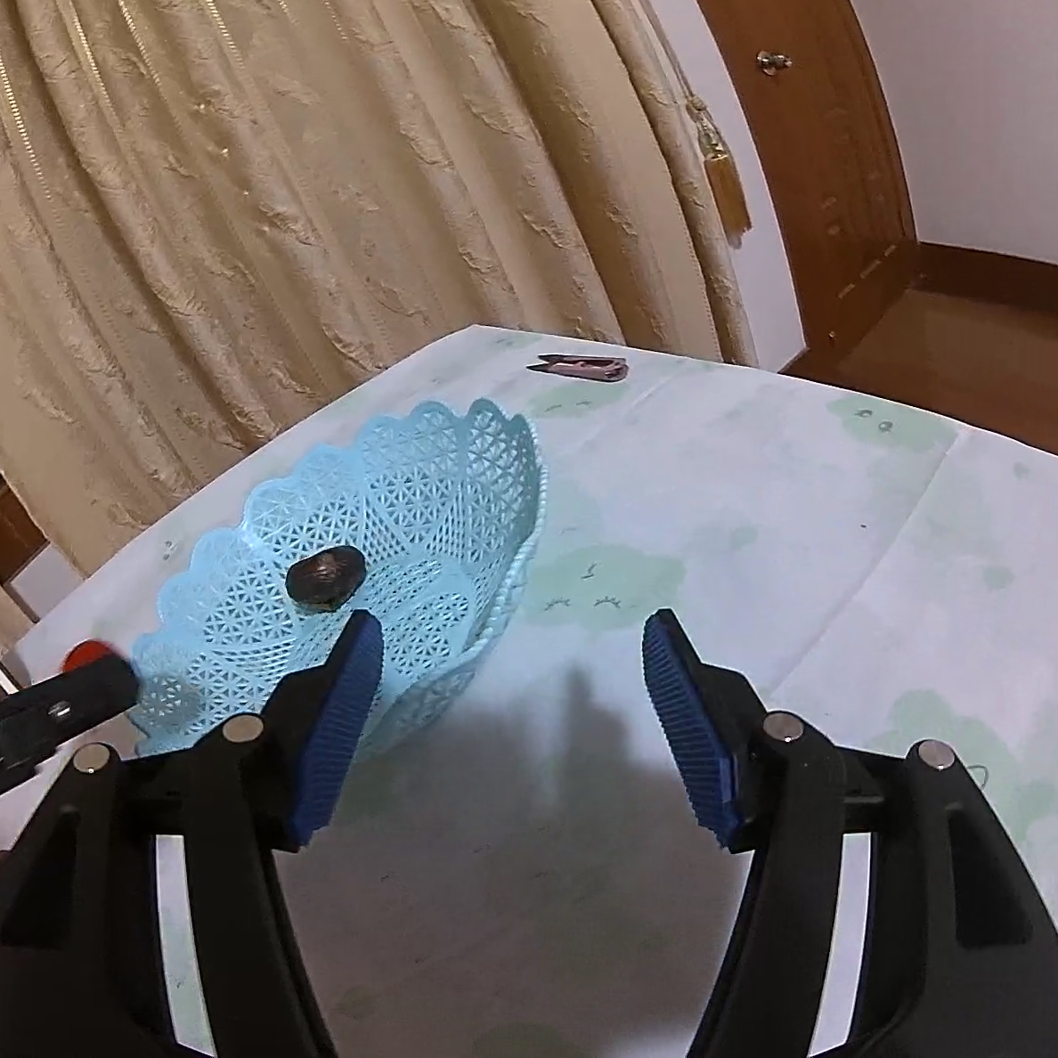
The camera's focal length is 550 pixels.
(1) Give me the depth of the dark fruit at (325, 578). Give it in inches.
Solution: Roughly 10 in from the viewpoint.
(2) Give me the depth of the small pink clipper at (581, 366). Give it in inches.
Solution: Roughly 15 in from the viewpoint.
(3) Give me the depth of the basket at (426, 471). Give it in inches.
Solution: Roughly 11 in from the viewpoint.
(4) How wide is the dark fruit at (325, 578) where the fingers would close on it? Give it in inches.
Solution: Looks like 1 in.
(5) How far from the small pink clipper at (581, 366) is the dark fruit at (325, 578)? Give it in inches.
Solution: About 9 in.
